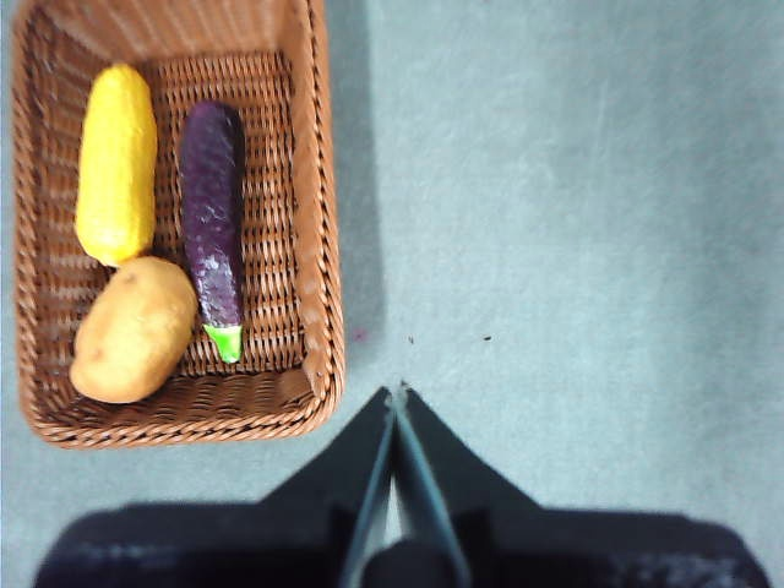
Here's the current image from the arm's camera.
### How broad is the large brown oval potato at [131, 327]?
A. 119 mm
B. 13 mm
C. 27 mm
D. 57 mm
D. 57 mm

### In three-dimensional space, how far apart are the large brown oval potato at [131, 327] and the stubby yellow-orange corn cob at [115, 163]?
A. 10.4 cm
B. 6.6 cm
A. 10.4 cm

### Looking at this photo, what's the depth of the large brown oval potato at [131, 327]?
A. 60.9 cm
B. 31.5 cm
B. 31.5 cm

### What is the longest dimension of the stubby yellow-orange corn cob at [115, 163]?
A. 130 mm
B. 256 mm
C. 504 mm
A. 130 mm

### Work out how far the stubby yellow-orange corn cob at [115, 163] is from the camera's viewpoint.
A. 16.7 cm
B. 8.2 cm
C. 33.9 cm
C. 33.9 cm

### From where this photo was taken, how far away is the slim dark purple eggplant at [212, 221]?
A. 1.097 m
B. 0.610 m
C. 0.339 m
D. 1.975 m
C. 0.339 m

